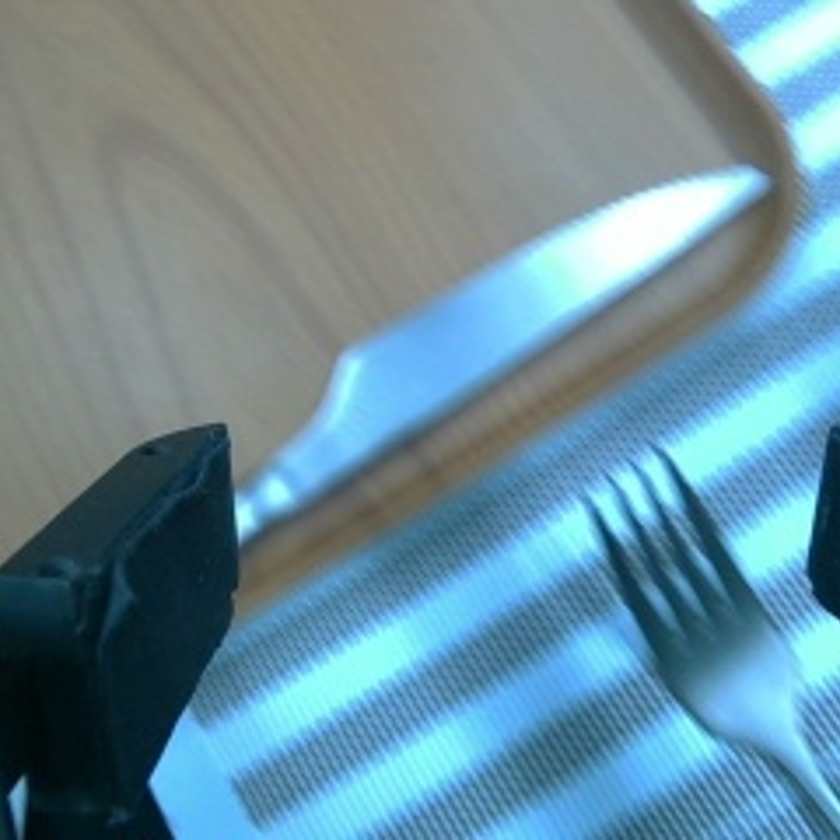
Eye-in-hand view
Q: How broad is the knife, in meters? Roughly is fine.
A: 0.02 m.
Q: What's the biggest dimension of the knife, in meters? Roughly is fine.
A: 0.12 m.
Q: How far back from the lens is the knife, in meters? Roughly is fine.
A: 0.16 m.
Q: Can you tell how far the metal fork is from the camera, in meters? Roughly is fine.
A: 0.15 m.
